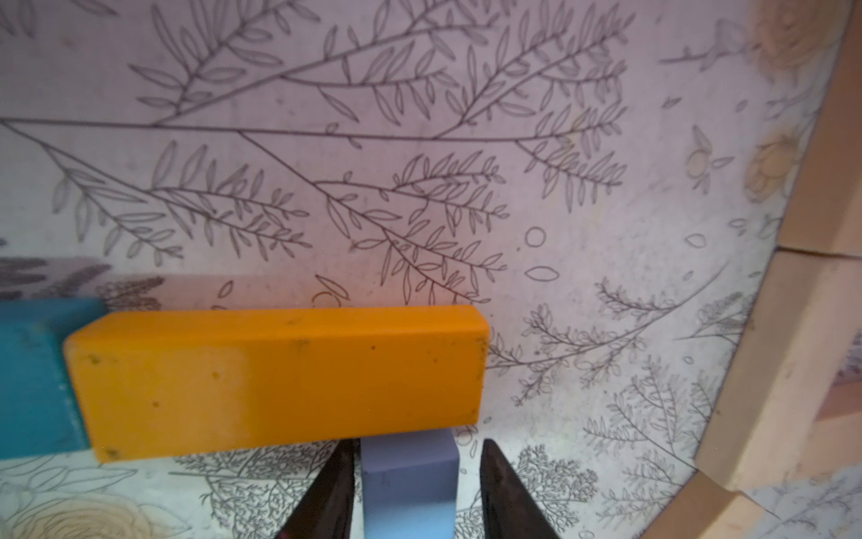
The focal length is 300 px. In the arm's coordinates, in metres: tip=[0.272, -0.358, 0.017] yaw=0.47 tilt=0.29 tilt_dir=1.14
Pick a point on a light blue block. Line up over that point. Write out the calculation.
Light blue block: at (407, 485)
Where the gripper would land: (420, 450)
Gap right in the picture: about -0.007 m
Gap up in the picture: about 0.006 m (measured in the arm's xy plane; from this camera angle, the point appears below the landing spot)
Picture right, in the arm's axes = (cos(yaw), sin(yaw)) = (cos(0.47), sin(0.47)) = (0.892, 0.453)
Picture up, in the arm's axes = (-sin(yaw), cos(yaw)) = (-0.453, 0.892)
Move = gap right * picture right + gap up * picture up = -0.007 * (0.892, 0.453) + 0.006 * (-0.453, 0.892) = (-0.009, 0.002) m
Goal = tip + move = (0.272, -0.358) + (-0.009, 0.002) = (0.263, -0.356) m
Length of the move = sqrt((-0.009)^2 + 0.002^2) = 0.009 m
Lined up before moving (within 0.02 m)? 0.009 < 0.02, so yes
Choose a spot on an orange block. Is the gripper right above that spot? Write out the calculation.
Orange block: at (279, 377)
Where the gripper would land: (420, 450)
Gap right in the picture: about -0.035 m
Gap up in the picture: about 0.036 m
Picture right, in the arm's axes = (cos(yaw), sin(yaw)) = (cos(0.47), sin(0.47)) = (0.892, 0.453)
Picture up, in the arm's axes = (-sin(yaw), cos(yaw)) = (-0.453, 0.892)
Move = gap right * picture right + gap up * picture up = -0.035 * (0.892, 0.453) + 0.036 * (-0.453, 0.892) = (-0.048, 0.016) m
Goal = tip + move = (0.272, -0.358) + (-0.048, 0.016) = (0.224, -0.342) m
Length of the move = sqrt((-0.048)^2 + 0.016^2) = 0.051 m
Lined up (within 0.02 m)? 0.051 >= 0.02, so no
